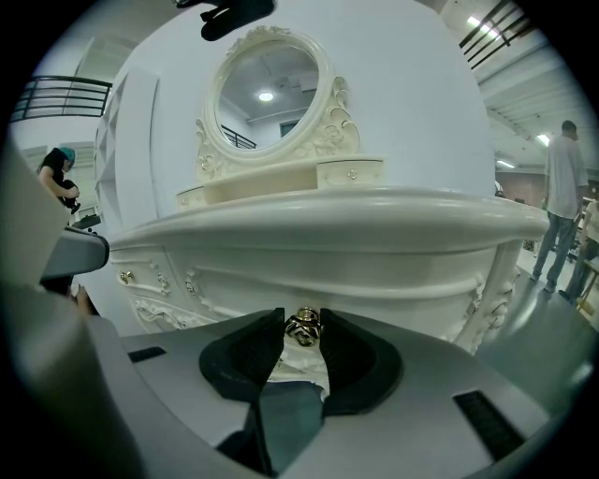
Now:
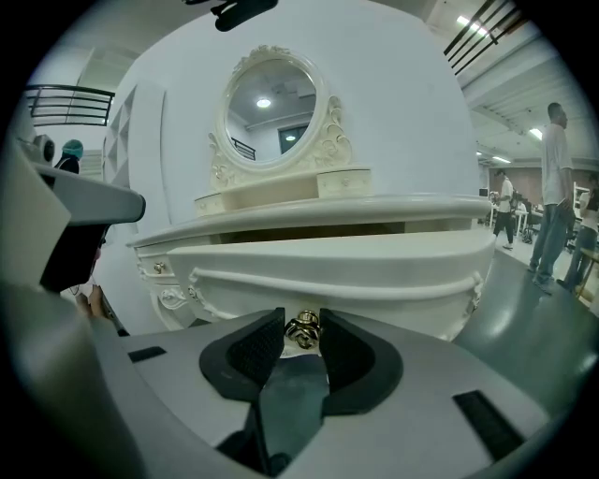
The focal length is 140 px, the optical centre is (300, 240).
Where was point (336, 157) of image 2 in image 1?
[341, 146]
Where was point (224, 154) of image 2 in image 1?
[211, 143]
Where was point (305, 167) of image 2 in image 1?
[303, 156]
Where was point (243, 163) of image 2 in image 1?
[232, 152]
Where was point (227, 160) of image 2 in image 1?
[215, 149]
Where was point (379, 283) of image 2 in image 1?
moved
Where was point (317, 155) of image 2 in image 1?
[318, 143]
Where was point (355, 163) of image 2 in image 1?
[363, 153]
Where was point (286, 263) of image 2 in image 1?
moved
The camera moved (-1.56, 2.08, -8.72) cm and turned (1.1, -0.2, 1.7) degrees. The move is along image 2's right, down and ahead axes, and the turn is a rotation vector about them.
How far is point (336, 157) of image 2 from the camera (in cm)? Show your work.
In image 1: (341, 146)
Lens distortion: too large to triangulate
Estimated depth ≈ 46.0 cm
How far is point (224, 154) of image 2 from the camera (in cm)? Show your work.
In image 1: (211, 143)
Lens distortion: too large to triangulate
Estimated depth ≈ 53.0 cm
